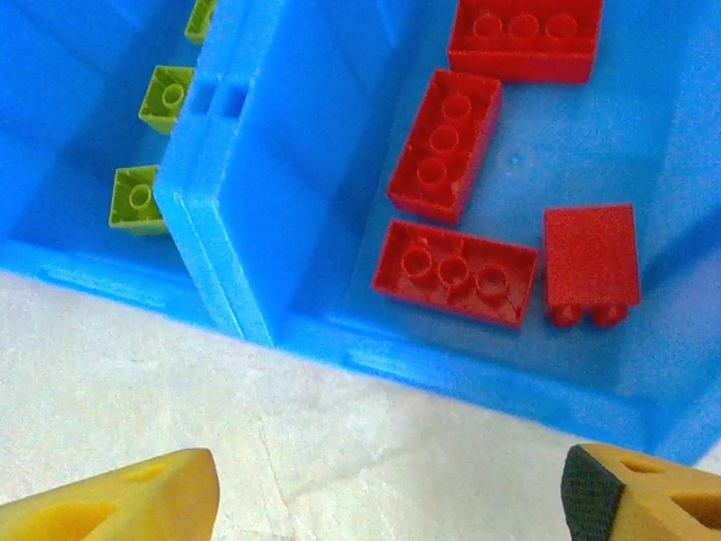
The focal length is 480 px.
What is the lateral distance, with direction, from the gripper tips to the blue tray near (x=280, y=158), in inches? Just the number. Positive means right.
-1.4

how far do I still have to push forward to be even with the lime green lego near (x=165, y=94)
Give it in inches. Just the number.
8.3

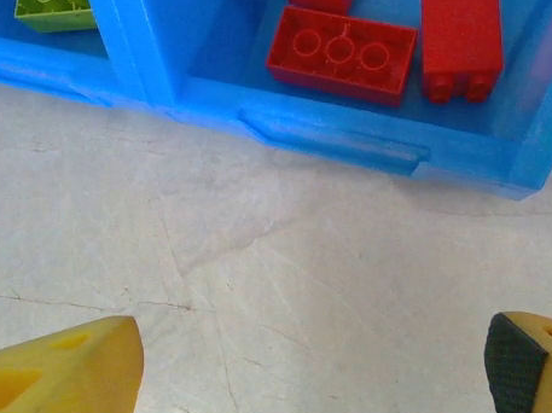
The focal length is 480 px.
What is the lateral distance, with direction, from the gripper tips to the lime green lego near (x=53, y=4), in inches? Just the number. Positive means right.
-5.5

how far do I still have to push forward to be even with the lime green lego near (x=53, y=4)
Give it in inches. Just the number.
7.9

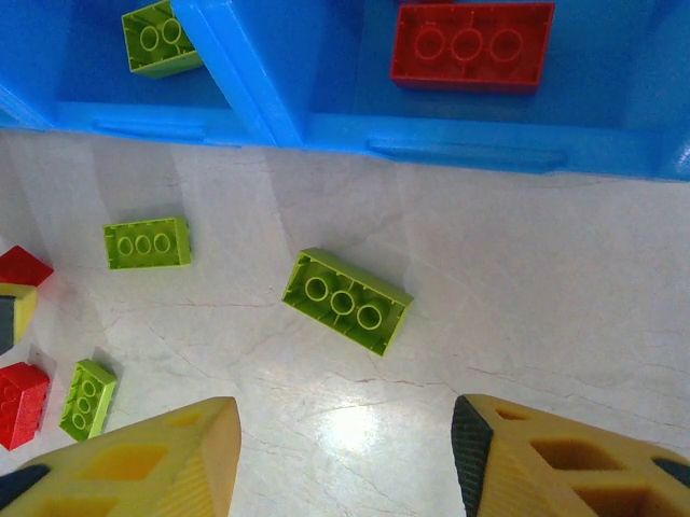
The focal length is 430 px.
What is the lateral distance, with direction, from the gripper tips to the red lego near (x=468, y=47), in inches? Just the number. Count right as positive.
2.1

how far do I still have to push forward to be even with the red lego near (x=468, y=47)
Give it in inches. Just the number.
5.4

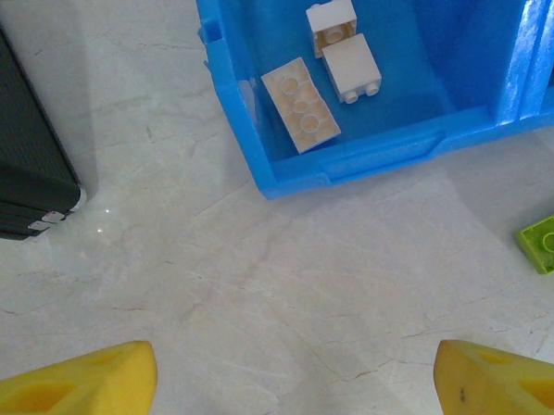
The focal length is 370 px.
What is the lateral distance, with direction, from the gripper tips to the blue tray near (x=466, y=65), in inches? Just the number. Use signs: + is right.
4.2

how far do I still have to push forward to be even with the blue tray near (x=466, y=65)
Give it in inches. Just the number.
6.9

